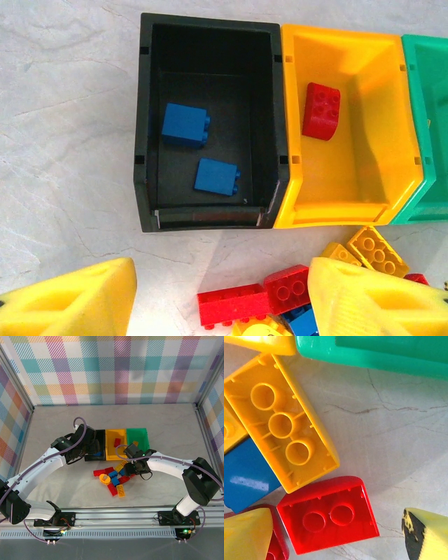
[request] By what amount is pixel (205, 208) deeper than the black bin at (143, 140)? Report lengths in inches. Digits only.
[reply] 1.4
[request] By what amount is pixel (345, 133) deeper than pixel (57, 221)? Report lengths in inches. Digits only.
[reply] 2.2
[request] By what amount is pixel (334, 158) deeper than pixel (296, 138)? Report lengths in inches. Digits only.
[reply] 3.3
[request] Judging from the image, how far is the black bin at (143, 140) from pixel (345, 133)? Report lengths in inches. Digits only.
[reply] 9.1
[request] In the actual world, pixel (54, 247) is how far from pixel (334, 158)? Report lengths in inches. Digits only.
[reply] 11.9
